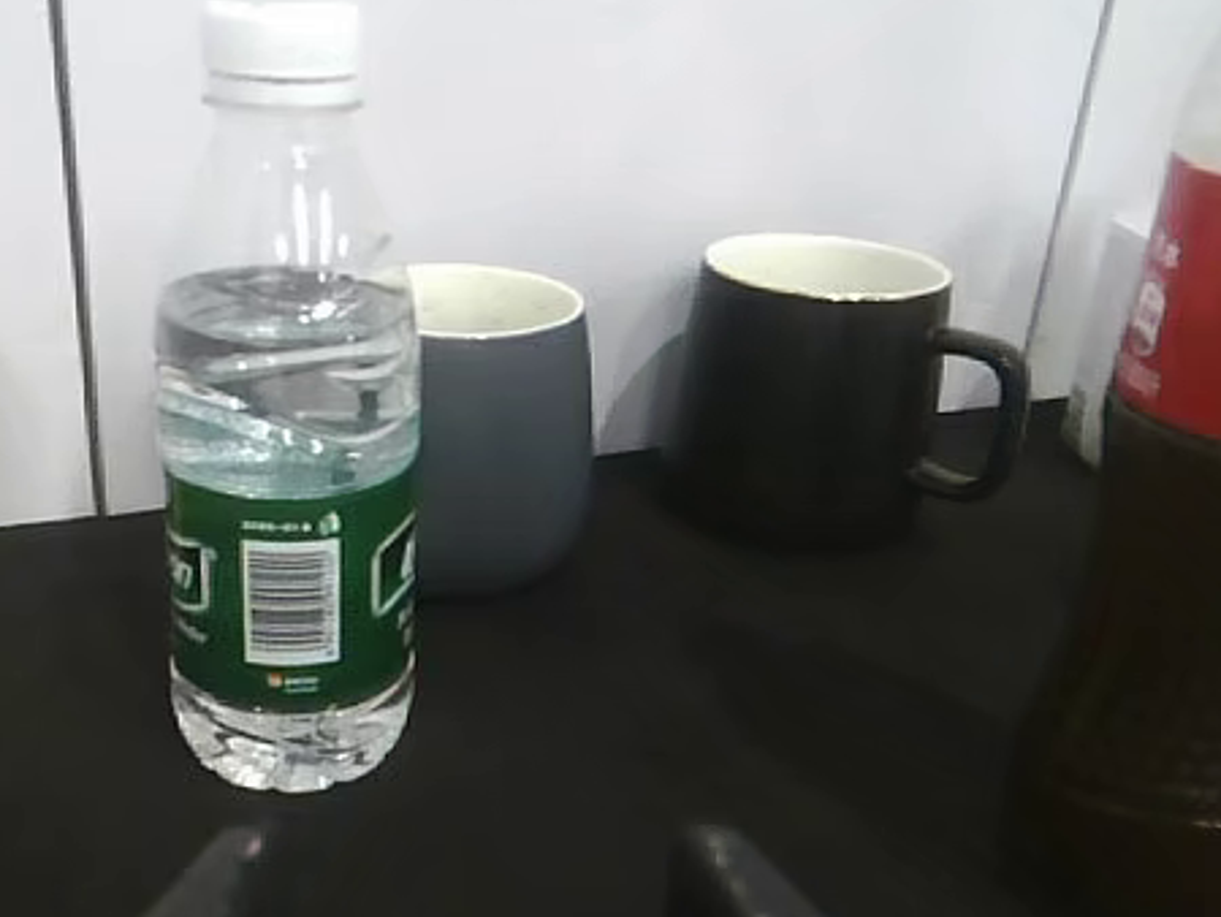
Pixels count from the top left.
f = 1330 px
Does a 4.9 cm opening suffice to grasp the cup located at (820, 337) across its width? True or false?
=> False
